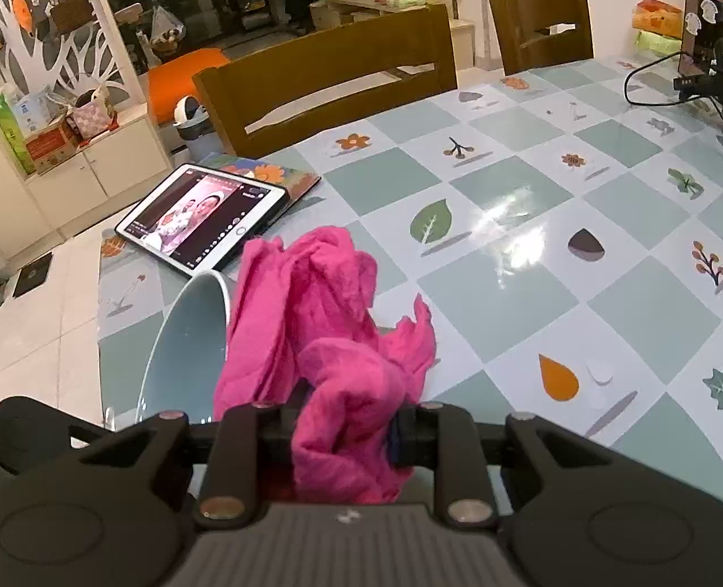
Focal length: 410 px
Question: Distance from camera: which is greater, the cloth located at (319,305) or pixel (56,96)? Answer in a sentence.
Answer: Pixel (56,96) is more distant.

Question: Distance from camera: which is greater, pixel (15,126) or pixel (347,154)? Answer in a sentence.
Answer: Pixel (15,126) is more distant.

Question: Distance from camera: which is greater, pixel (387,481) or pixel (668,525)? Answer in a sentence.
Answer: Pixel (387,481) is more distant.

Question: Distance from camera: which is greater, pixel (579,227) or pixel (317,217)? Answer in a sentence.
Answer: Pixel (317,217) is more distant.

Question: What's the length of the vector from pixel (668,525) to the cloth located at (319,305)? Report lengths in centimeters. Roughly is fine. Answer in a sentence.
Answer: The distance is about 11 centimetres.

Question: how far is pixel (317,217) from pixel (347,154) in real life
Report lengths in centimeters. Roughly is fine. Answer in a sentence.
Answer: They're about 12 centimetres apart.

